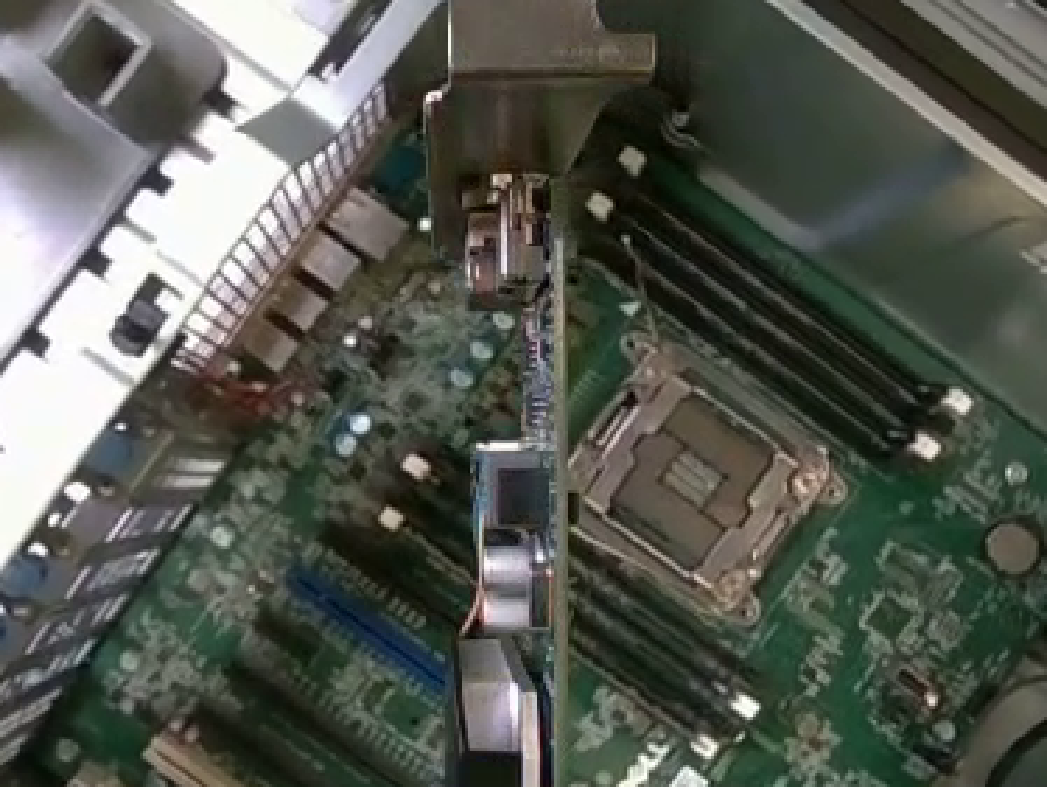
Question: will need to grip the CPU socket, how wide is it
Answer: About 8.1cm

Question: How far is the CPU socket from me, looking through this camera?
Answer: About 41.0cm

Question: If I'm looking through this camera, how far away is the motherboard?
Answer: About 41.2cm

